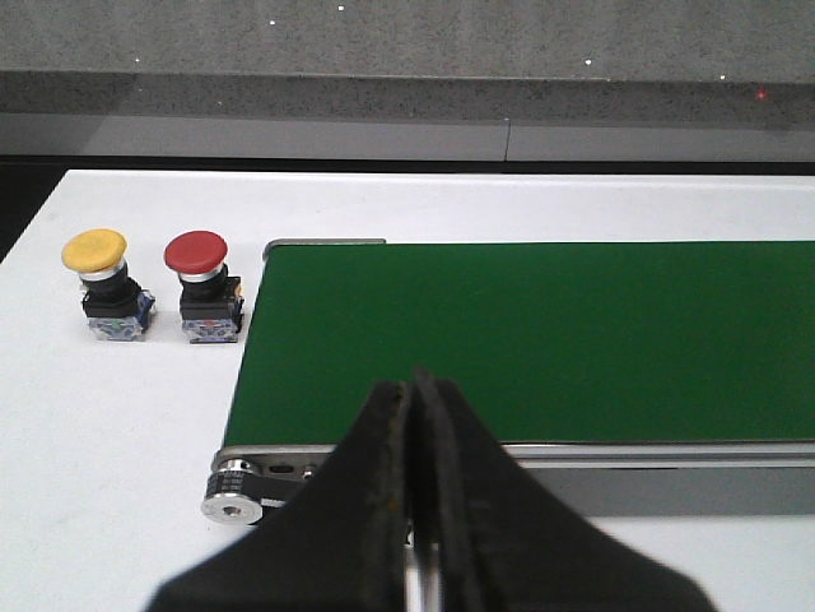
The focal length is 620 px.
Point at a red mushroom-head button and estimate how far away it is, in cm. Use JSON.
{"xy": [196, 251], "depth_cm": 39.5}
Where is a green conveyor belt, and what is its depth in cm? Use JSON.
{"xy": [643, 341], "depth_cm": 34.8}
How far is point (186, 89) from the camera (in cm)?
54.2
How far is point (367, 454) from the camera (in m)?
0.088
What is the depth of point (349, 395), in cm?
32.1
